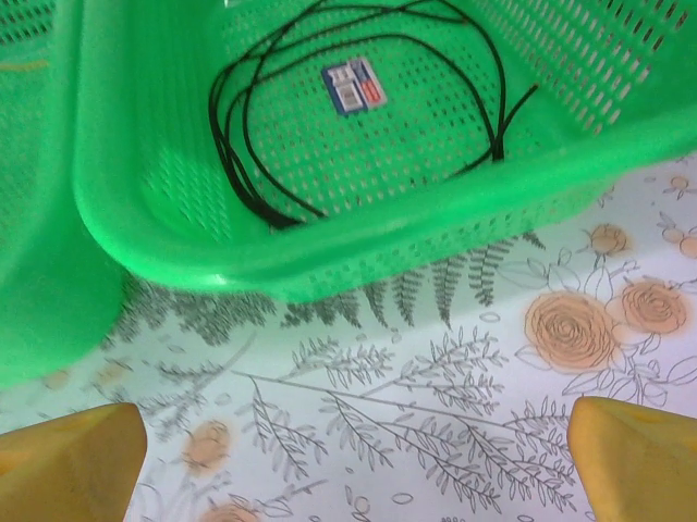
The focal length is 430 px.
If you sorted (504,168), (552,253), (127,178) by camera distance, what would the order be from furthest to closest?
(552,253), (127,178), (504,168)

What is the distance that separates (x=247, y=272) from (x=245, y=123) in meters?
0.19

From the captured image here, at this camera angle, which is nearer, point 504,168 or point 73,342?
point 504,168

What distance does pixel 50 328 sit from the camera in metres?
0.17

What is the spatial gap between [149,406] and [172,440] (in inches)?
0.86

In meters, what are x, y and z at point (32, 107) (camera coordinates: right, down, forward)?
(-0.251, -0.121, 0.330)

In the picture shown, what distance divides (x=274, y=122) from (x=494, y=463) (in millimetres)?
237

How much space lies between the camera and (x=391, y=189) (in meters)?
0.25

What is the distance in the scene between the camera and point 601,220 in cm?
22.5

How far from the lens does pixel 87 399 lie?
20.7cm

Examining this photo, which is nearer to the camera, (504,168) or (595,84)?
(504,168)

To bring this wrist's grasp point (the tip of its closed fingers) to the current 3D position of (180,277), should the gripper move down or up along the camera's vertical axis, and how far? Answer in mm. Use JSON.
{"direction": "up", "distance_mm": 31}

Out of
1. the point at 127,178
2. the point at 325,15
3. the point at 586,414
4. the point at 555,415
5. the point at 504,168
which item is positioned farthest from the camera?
the point at 325,15

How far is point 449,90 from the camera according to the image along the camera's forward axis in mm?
282

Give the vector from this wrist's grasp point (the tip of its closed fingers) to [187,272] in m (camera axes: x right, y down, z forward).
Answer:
(-0.048, -0.032, 0.029)

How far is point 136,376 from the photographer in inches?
8.28

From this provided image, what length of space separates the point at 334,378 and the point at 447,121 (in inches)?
6.83

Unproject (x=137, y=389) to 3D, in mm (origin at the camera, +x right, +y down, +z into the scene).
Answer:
(-105, 63, 207)

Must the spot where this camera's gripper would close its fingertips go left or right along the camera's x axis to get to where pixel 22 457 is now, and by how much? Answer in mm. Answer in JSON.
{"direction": "left", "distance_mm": 57}

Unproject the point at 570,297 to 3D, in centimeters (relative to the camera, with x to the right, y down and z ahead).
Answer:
(10.6, 1.8, 20.5)

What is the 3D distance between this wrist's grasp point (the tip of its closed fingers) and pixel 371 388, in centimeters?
10.4

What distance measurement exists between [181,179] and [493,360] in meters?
0.17

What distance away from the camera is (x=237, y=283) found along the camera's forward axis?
0.401 feet

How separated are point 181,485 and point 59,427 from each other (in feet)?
0.41

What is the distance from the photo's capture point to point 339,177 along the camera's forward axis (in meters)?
0.26

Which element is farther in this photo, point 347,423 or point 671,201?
point 671,201

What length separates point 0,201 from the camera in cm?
28.1
